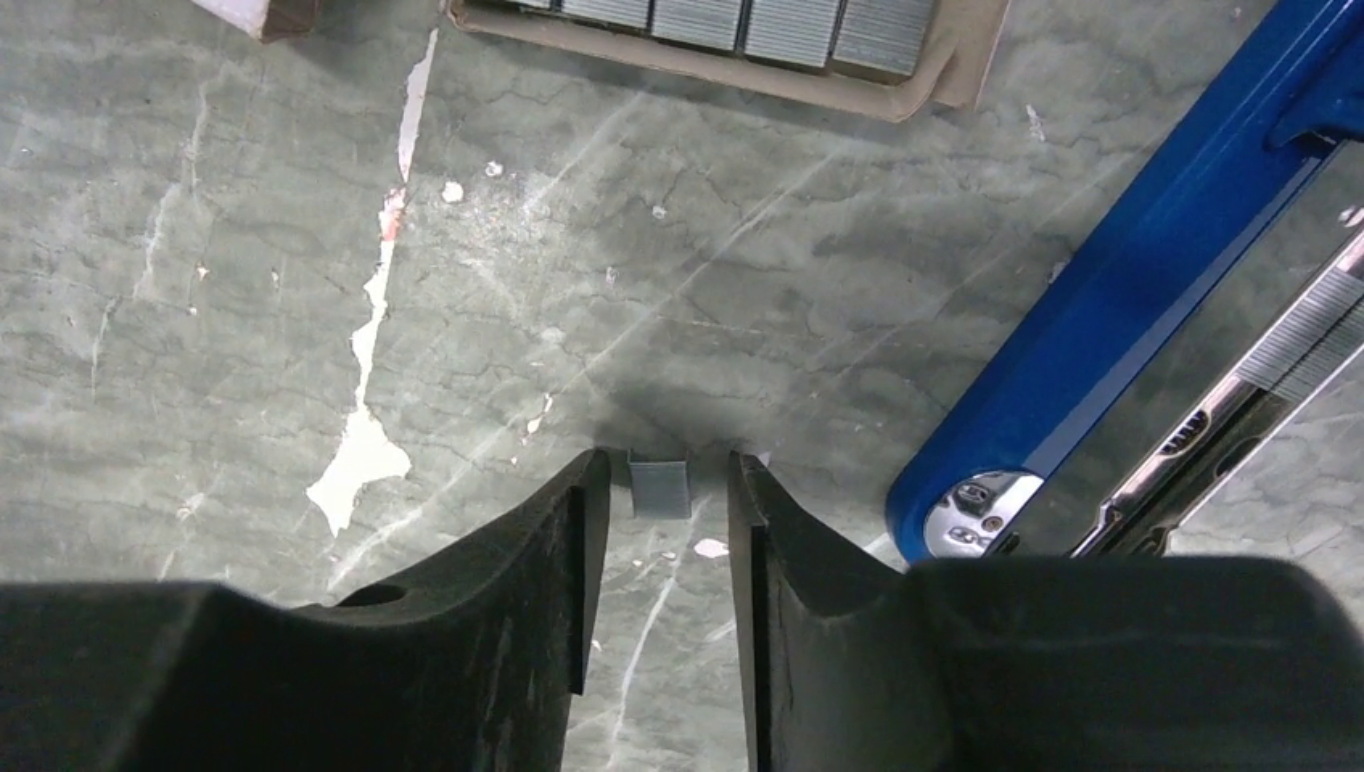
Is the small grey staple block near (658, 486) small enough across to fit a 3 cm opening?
yes
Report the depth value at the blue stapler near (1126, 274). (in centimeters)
12.0 cm
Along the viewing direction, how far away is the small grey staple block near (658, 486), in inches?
6.1 in
